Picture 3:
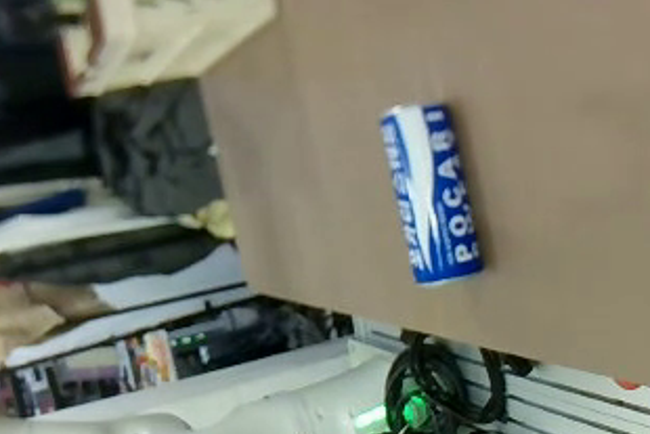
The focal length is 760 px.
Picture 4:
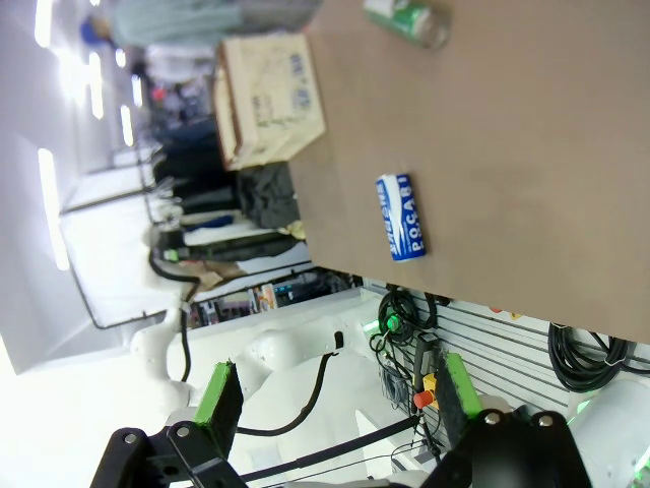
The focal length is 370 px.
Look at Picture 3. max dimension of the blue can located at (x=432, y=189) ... 13.1 centimetres
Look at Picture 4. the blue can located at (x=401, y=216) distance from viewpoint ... 54.1 centimetres
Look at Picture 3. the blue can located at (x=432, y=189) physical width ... 5.3 centimetres
